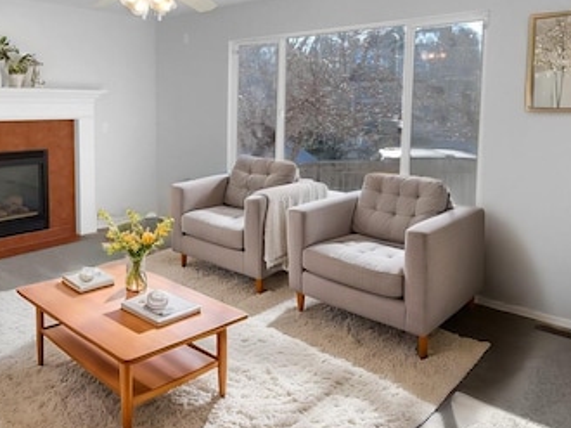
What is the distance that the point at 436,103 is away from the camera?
458 cm

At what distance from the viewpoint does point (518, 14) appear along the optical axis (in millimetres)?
4043

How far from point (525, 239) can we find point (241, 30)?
317 centimetres

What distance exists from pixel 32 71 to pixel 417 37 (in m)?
3.43

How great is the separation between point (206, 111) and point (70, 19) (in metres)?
1.67

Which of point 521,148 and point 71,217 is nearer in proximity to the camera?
point 521,148

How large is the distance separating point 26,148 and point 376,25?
3344 millimetres

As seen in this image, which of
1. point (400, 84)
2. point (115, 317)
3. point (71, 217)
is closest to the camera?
point (115, 317)

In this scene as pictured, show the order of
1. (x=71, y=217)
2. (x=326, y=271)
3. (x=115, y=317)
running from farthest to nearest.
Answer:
(x=71, y=217)
(x=326, y=271)
(x=115, y=317)

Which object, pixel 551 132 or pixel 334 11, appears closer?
pixel 551 132

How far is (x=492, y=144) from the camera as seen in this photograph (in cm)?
423

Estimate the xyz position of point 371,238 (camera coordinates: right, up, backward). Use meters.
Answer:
(0.58, -0.18, -4.22)

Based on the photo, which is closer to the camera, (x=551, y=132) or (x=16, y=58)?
(x=551, y=132)

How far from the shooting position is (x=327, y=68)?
519 centimetres

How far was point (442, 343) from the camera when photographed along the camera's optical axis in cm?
362

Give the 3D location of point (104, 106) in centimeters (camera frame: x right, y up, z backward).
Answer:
(-197, 117, -598)

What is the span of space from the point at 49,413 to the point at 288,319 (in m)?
1.76

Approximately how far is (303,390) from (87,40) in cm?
445

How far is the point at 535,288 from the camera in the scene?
13.6 feet

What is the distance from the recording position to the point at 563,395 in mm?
3110

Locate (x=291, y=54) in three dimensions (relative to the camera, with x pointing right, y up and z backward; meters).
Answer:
(0.03, 1.47, -5.40)

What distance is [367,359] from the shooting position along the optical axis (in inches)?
131

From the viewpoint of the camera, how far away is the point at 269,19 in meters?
5.38
